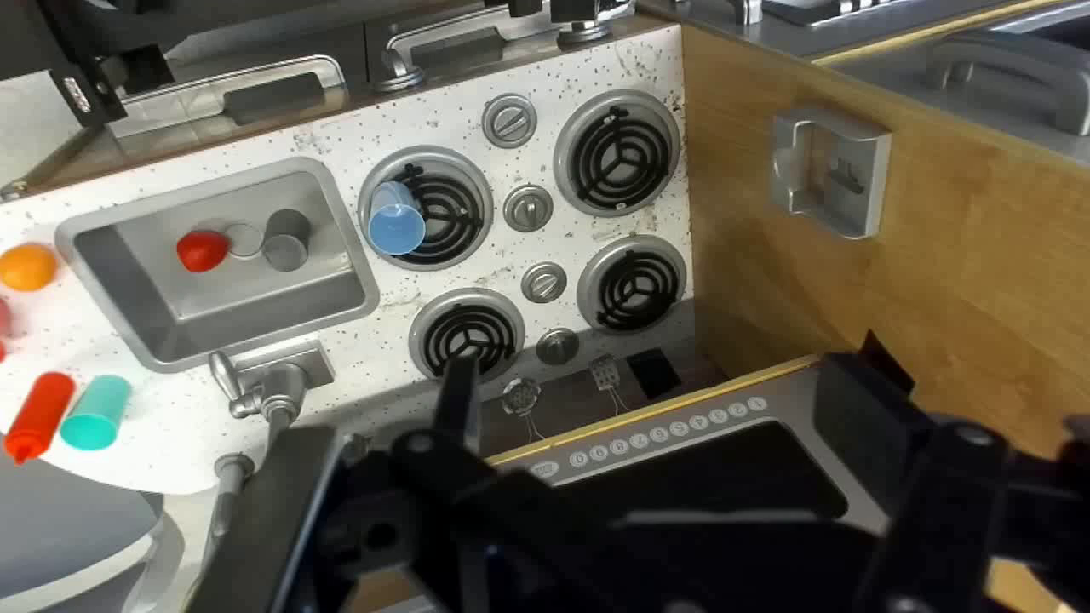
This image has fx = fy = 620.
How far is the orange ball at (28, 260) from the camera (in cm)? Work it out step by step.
Physical span ≈ 4.1 cm
Endpoints: (28, 243), (28, 291)
Span in pixels = 291 − 243 = 48 px
Distance from the camera = focal length × physical span ÷ span in pixels = 620 × 4.1 ÷ 48 = 53.0 cm
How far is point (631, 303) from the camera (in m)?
0.74
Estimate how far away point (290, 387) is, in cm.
63.8
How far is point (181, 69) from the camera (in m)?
0.67
